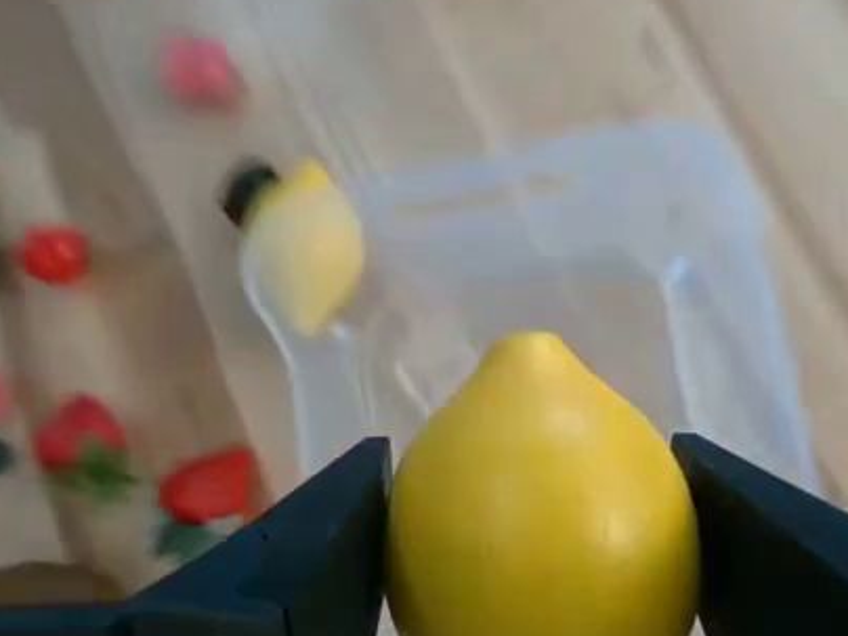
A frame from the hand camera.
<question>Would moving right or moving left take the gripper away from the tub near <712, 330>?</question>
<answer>left</answer>
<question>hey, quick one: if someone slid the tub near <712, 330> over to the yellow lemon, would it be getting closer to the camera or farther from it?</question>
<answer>closer</answer>
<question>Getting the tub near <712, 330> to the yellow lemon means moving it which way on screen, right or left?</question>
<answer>left</answer>
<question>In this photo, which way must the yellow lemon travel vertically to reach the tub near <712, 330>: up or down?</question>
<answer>up</answer>
